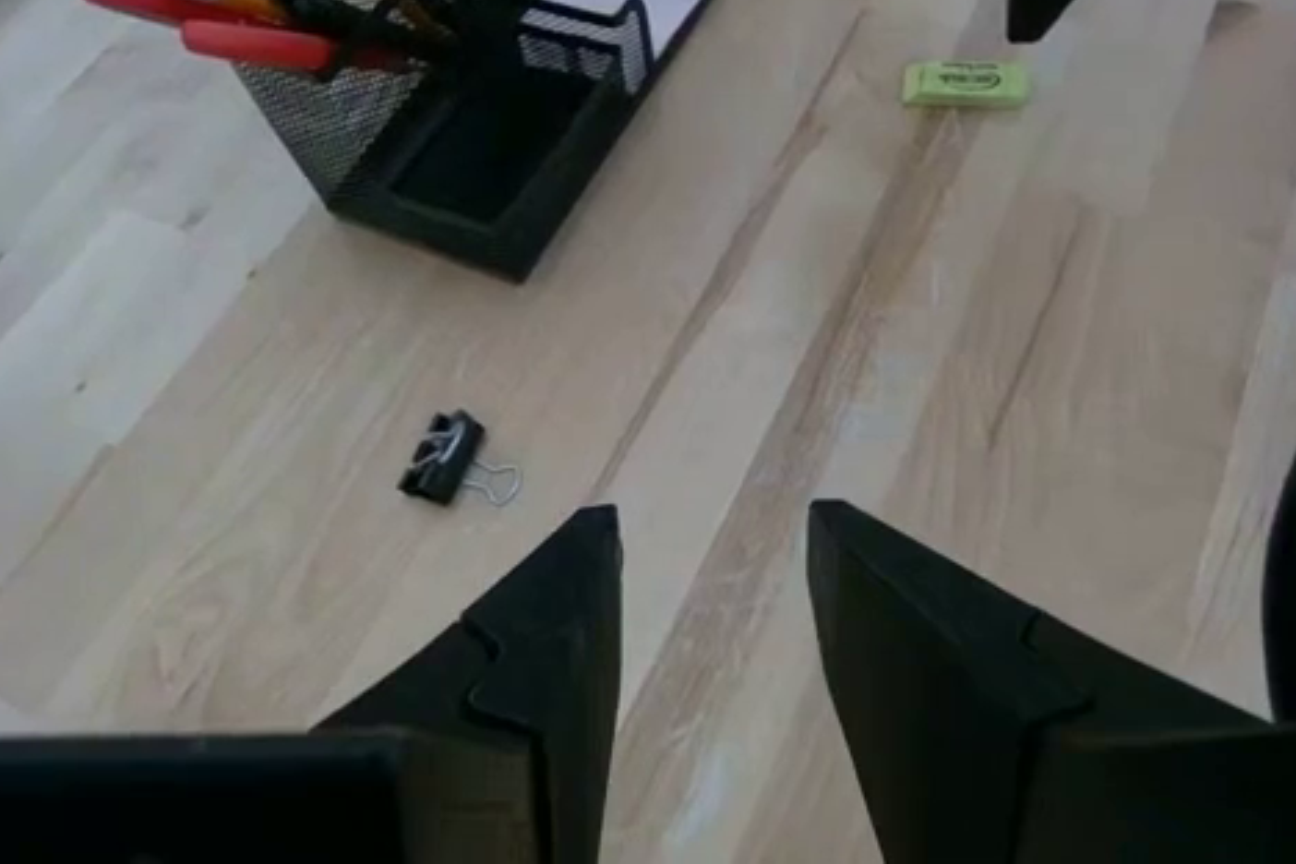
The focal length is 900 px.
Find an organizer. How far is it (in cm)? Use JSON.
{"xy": [447, 148], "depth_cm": 39.9}
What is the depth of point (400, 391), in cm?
35.4
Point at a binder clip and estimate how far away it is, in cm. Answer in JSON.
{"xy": [441, 466], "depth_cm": 32.2}
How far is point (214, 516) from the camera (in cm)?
34.0
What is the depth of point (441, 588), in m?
0.312
